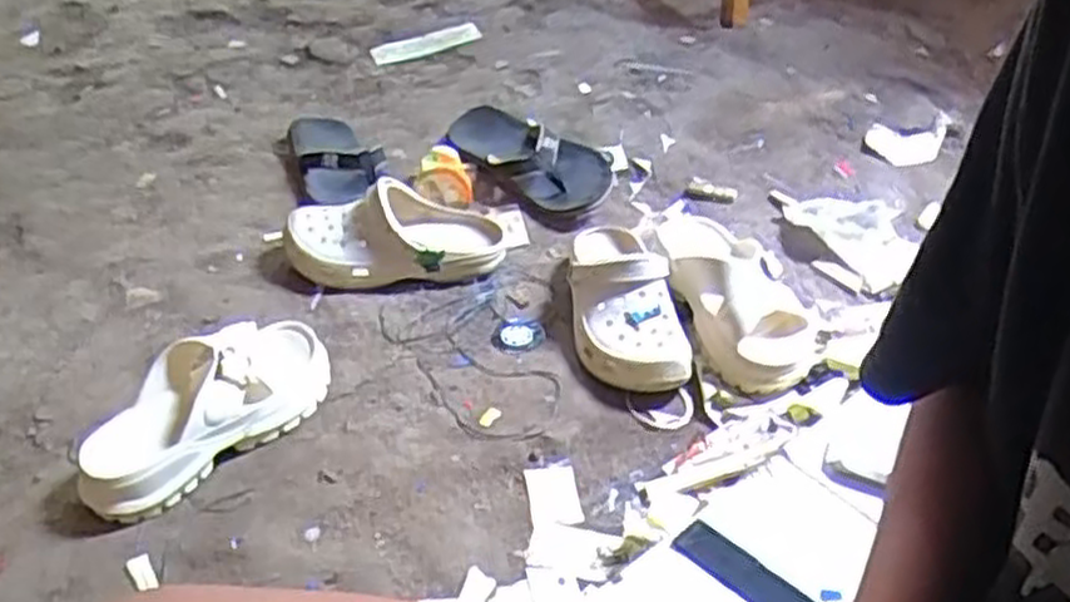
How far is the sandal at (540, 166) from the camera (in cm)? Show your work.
Edge pixels: (449, 125), (607, 195)
True span ≈ 21.6 cm
Span in the image = √((607 - 449)² + (195 - 125)²) = 173 px
Focal length ≈ 950 px
Depth = focal length × true span / span in the image = 950 × 21.6 / 173 = 118.6 cm
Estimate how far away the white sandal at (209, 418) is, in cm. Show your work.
Edge pixels: (76, 492), (319, 336)
True span ≈ 25.8 cm
Span in the image = √((319 - 76)² + (492 - 336)²) = 289 px
Depth = focal length × true span / span in the image = 950 × 25.8 / 289 = 84.8 cm
